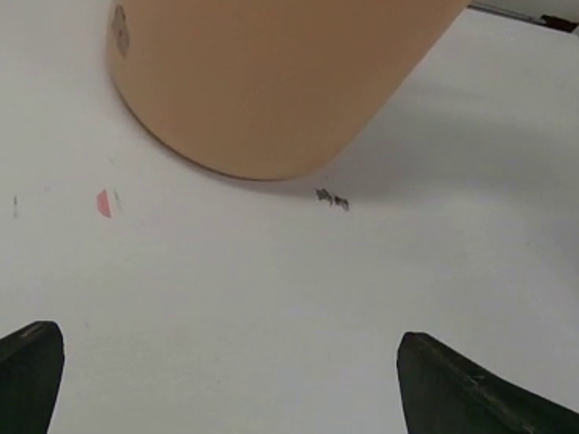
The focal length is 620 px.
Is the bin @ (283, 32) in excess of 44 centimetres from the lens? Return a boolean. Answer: false
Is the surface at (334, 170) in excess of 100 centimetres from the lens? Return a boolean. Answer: false
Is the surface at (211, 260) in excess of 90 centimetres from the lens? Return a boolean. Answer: false
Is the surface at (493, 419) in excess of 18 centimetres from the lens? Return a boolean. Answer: false
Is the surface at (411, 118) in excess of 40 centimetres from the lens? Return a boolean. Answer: true
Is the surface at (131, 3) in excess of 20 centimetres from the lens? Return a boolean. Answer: true
